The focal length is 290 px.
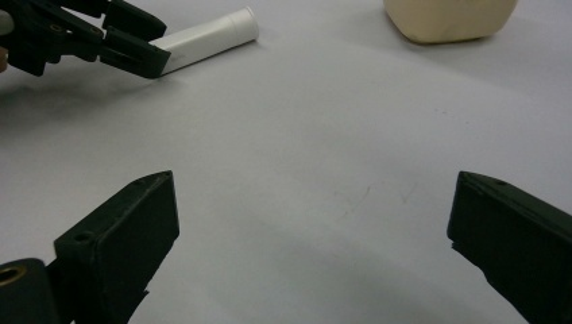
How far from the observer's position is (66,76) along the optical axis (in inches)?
9.07

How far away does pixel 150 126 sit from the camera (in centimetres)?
19.0

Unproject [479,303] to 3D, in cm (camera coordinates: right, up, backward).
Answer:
(7.8, -5.7, -11.6)

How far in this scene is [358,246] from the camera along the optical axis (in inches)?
5.25

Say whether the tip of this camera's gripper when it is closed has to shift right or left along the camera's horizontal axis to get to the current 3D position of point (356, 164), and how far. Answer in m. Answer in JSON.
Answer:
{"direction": "right", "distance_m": 0.031}

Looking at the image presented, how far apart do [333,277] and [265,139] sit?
88 mm

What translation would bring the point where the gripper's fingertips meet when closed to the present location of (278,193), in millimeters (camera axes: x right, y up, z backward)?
(-12, -10, -40)

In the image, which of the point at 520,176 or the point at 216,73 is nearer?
the point at 520,176

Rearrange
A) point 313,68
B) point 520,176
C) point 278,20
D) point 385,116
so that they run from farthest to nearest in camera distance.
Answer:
point 278,20
point 313,68
point 385,116
point 520,176

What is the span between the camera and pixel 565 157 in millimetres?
158

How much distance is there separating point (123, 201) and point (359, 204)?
10.9 centimetres

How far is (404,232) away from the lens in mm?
136

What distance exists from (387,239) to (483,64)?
0.165 metres

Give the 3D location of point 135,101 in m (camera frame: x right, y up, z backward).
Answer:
(-0.106, 0.042, -0.206)

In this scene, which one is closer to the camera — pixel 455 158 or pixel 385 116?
pixel 455 158

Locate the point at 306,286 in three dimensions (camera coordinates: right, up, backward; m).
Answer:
(0.009, -0.053, -0.123)

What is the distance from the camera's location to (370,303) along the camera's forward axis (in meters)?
0.118

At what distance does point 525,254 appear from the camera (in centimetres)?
6.6

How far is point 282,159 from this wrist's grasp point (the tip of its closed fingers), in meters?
0.056

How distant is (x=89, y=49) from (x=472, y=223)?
0.222 m

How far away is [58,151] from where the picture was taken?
180 mm

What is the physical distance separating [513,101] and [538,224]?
0.162m

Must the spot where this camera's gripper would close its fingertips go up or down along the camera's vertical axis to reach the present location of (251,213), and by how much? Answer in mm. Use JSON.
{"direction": "down", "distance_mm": 20}

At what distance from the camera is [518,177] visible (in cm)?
15.2

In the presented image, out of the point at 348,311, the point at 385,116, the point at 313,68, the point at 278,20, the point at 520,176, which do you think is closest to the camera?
the point at 348,311

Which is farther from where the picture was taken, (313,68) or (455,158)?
(313,68)

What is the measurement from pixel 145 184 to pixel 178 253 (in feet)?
0.226
